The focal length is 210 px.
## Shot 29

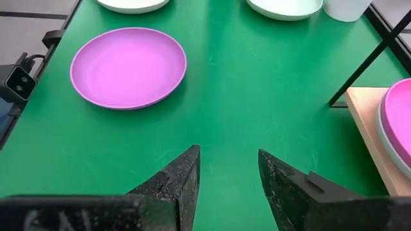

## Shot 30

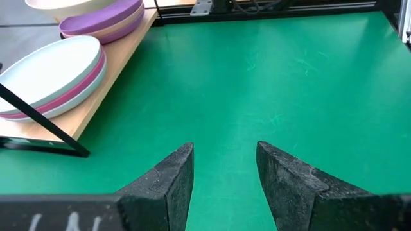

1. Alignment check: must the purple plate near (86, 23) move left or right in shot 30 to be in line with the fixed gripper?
right
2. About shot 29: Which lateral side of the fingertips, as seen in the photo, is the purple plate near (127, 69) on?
left
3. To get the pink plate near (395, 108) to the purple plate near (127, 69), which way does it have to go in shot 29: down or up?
up
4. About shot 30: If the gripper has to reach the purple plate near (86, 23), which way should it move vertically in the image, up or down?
up
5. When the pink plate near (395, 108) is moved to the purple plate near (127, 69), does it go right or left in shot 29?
left
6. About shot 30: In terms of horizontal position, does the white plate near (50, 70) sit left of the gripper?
yes
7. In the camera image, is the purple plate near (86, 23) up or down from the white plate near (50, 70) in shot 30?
up
